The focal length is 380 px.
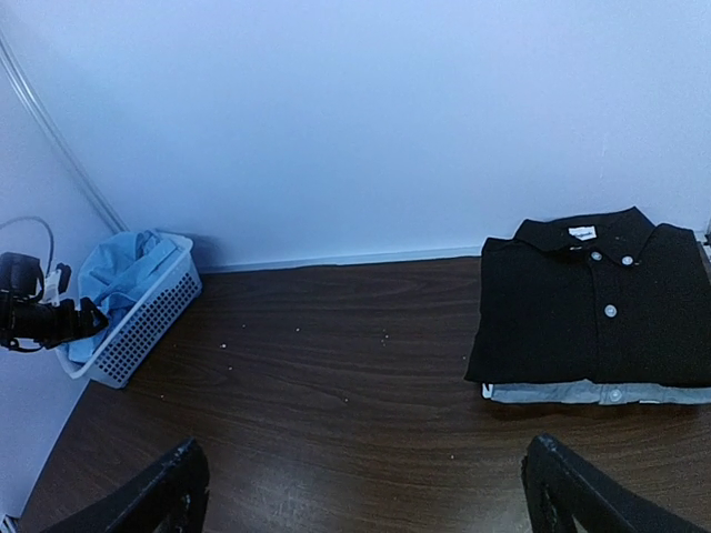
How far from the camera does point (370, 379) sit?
0.449 meters

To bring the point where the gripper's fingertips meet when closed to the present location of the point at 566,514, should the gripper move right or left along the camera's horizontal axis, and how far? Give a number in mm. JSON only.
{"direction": "right", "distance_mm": 51}

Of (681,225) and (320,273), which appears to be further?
(320,273)

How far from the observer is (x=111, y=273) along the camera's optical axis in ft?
2.143

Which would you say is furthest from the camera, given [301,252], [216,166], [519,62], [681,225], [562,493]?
[301,252]

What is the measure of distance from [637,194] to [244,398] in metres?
0.616

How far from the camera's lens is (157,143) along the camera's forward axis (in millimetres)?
590

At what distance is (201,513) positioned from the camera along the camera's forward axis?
0.082 m

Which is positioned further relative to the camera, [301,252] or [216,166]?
[301,252]

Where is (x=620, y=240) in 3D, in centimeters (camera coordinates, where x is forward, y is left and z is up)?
(34.3, -28.2, 2.6)

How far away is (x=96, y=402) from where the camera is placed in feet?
1.917

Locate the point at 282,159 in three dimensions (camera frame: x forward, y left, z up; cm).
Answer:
(54.9, 11.9, 15.9)

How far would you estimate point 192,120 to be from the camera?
0.536 m

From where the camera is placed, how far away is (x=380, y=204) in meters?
0.561

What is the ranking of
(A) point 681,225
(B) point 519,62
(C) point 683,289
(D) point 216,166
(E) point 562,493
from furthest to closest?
1. (D) point 216,166
2. (A) point 681,225
3. (B) point 519,62
4. (C) point 683,289
5. (E) point 562,493

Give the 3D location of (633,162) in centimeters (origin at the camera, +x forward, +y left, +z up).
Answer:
(38.8, -35.4, 13.2)

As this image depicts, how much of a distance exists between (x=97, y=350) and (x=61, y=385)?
227 mm

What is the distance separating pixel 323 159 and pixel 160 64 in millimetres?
308

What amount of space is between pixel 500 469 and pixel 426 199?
0.367m

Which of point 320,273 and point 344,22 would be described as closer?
point 344,22

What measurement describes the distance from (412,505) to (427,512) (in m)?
0.017

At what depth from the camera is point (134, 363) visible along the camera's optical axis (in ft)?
1.964

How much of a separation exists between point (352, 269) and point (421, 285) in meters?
0.129

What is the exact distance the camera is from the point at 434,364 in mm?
433

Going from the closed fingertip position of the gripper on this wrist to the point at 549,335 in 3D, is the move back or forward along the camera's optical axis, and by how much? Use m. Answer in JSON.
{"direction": "forward", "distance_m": 0.216}

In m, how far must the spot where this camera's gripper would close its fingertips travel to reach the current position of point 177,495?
0.051

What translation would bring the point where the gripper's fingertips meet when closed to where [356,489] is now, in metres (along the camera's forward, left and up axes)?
(0.257, 0.007, -0.182)
